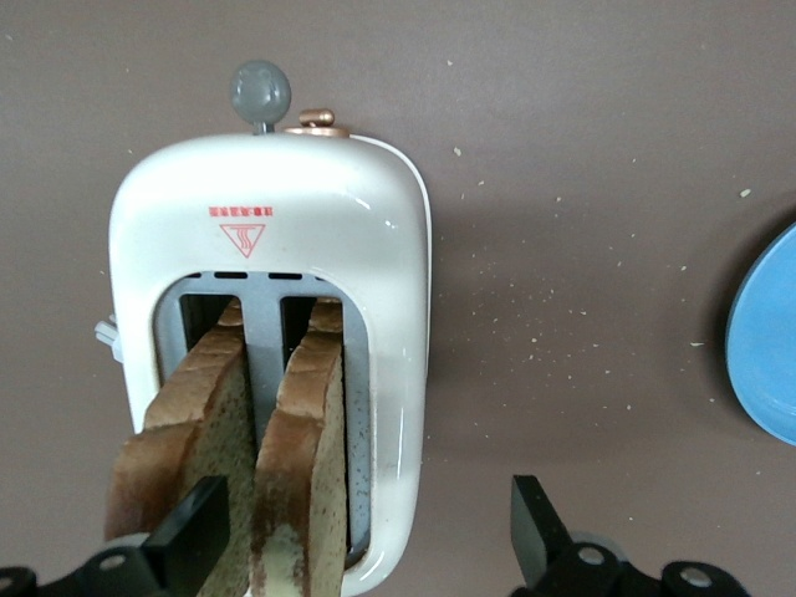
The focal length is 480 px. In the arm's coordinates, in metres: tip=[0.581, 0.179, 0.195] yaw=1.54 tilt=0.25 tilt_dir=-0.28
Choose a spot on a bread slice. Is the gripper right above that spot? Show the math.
Bread slice: pixel (300, 519)
Spot straight below the gripper: (382, 421)
Gap right in the picture ≈ -0.017 m
Gap up in the picture ≈ 0.008 m (as if seen from straight overhead; perspective puts the point's pixel below the landing spot)
Picture right, in the arm's axes = (cos(yaw), sin(yaw)) = (cos(1.54), sin(1.54)) = (0.031, 1.000)
Picture up, in the arm's axes = (-sin(yaw), cos(yaw)) = (-1.000, 0.031)
Move = gap right * picture right + gap up * picture up = -0.017 * (0.031, 1.000) + 0.008 * (-1.000, 0.031) = (-0.009, -0.017) m
New position = tip + move = (0.581, 0.179) + (-0.009, -0.017) = (0.572, 0.162) m
Length of the move = sqrt((-0.009)^2 + (-0.017)^2) = 0.019 m
Lined up (within 0.02 m)? 0.019 < 0.02, so yes
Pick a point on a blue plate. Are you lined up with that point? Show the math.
Blue plate: pixel (761, 330)
Spot straight below the gripper: (382, 421)
Gap right in the picture ≈ 0.256 m
Gap up in the picture ≈ -0.021 m (as if seen from straight overhead; perspective puts the point's pixel above the landing spot)
Picture right, in the arm's axes = (cos(yaw), sin(yaw)) = (cos(1.54), sin(1.54)) = (0.031, 1.000)
Picture up, in the arm's axes = (-sin(yaw), cos(yaw)) = (-1.000, 0.031)
Move = gap right * picture right + gap up * picture up = 0.256 * (0.031, 1.000) + (-0.021) * (-1.000, 0.031) = (0.029, 0.255) m
New position = tip + move = (0.581, 0.179) + (0.029, 0.255) = (0.610, 0.434) m
Length of the move = sqrt(0.029^2 + 0.255^2) = 0.257 m
Lined up (within 0.02 m)? 0.257 >= 0.02, so no
